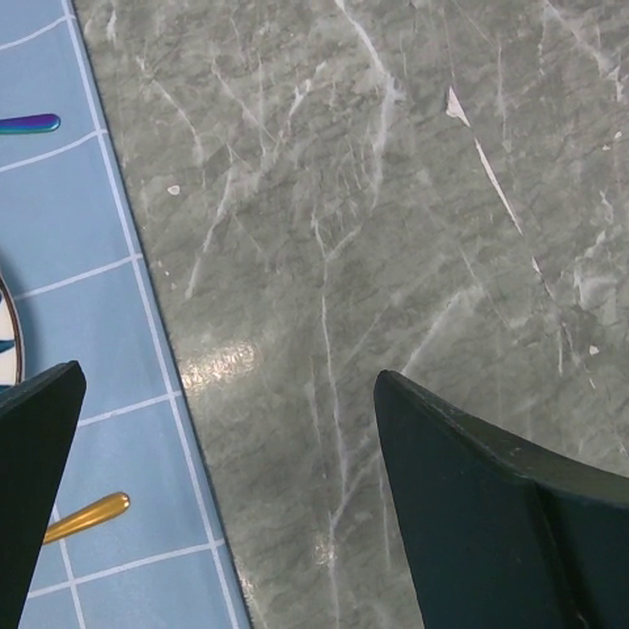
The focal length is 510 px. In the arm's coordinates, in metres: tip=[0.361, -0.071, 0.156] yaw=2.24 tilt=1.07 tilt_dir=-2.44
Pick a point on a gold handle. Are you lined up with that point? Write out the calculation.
Gold handle: at (89, 516)
Where the gripper would land if lowered vertically: (250, 396)
Gap right in the image ≈ -0.088 m
Gap up in the image ≈ -0.067 m
Image right, in the arm's axes = (cos(yaw), sin(yaw)) = (cos(2.24), sin(2.24)) = (-0.620, 0.784)
Image up, in the arm's axes = (-sin(yaw), cos(yaw)) = (-0.784, -0.620)
Move = gap right · image right + gap up · image up = -0.088 · (-0.620, 0.784) + (-0.067) · (-0.784, -0.620) = (0.107, -0.027) m
New position = tip + move = (0.361, -0.071) + (0.107, -0.027) = (0.468, -0.098) m
Distance to move = √(0.107² + (-0.027)²) = 0.110 m
Lined up (within 0.02 m)? 0.110 ≥ 0.02, so no
